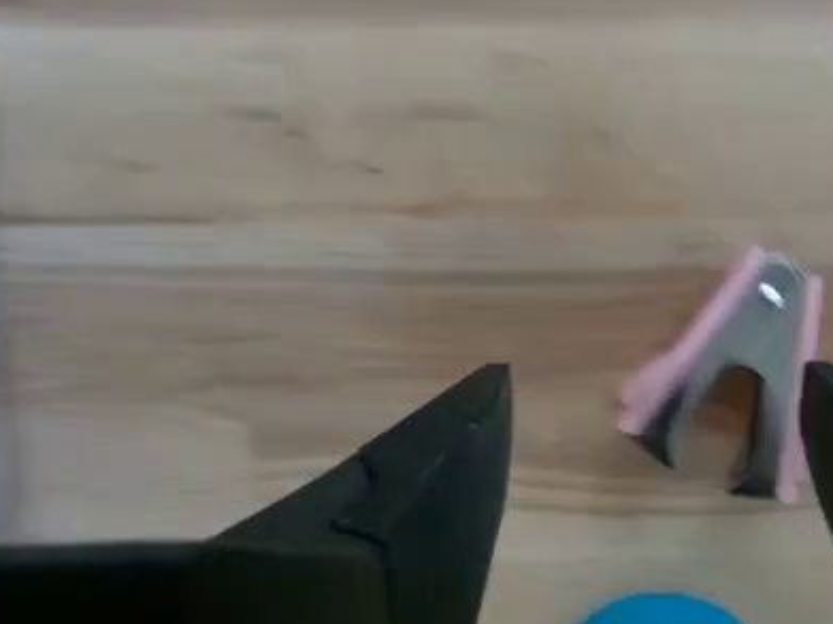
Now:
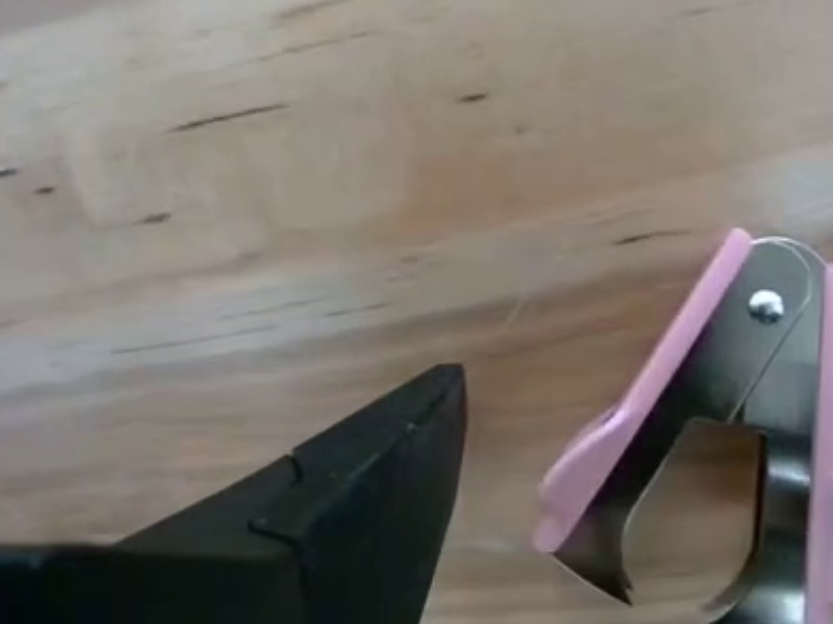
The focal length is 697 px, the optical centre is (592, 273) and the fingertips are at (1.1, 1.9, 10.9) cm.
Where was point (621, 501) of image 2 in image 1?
[671, 409]
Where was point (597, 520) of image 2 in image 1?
[658, 419]
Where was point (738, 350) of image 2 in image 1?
[743, 322]
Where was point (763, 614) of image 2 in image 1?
[760, 490]
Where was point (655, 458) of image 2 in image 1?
[695, 386]
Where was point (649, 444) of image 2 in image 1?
[692, 377]
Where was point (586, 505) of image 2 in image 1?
[653, 411]
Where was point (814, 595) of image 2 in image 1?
[785, 477]
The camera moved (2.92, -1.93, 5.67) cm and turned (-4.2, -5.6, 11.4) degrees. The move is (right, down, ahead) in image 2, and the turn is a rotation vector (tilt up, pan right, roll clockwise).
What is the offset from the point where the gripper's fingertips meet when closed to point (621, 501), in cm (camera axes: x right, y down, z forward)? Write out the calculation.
Same point in image 1: (671, 409)
Lens distortion: small
With the camera's turn undone = (671, 409) rotated by (4.2, 5.6, -11.4) degrees = (760, 334)
Parallax in y = 334 − 501 = -167 px
Pixels from centre = 334 − 273 = 61 px
Depth = (focal length × move down − pixels from centre × move ahead) ÷ parallax = (697 × (-1.93) − 61 × 5.67) ÷ (-167) = (-1345.21 − 345.87) ÷ (-167) = -1691.08 ÷ (-167) = 10.1 cm
Right of the camera = (x − centre x) × depth ÷ focal length = (621 − 592) × 10.1 ÷ 697 = 0.4 cm
Down from the camera = (y − centre y) × depth ÷ focal length = (501 − 273) × 10.1 ÷ 697 = 3.3 cm
Offset = (right, down, depth) − fingertips = (0.4, 3.3, 10.1) − (1.1, 1.9, 10.9) = (-0.7, 1.4, -0.8) cm
Between the fingers? maybe
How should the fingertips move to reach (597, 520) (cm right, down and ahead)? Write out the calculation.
Same point in image 1: (658, 419)
Lens distortion: small
With the camera's turn undone = (658, 419) rotated by (4.2, 5.6, -11.4) degrees = (749, 346)
Parallax in y = 346 − 520 = -174 px
Pixels from centre = 346 − 273 = 73 px
Depth = (focal length × move down − pixels from centre × move ahead) ÷ parallax = (697 × (-1.93) − 73 × 5.67) ÷ (-174) = (-1345.21 − 413.91) ÷ (-174) = -1759.12 ÷ (-174) = 10.1 cm
Right of the camera = (x − centre x) × depth ÷ focal length = (597 − 592) × 10.1 ÷ 697 = 0.1 cm
Down from the camera = (y − centre y) × depth ÷ focal length = (520 − 273) × 10.1 ÷ 697 = 3.6 cm
Offset = (right, down, depth) − fingertips = (0.1, 3.6, 10.1) − (1.1, 1.9, 10.9) = (-1.0, 1.7, -0.8) cm
Between the fingers? maybe
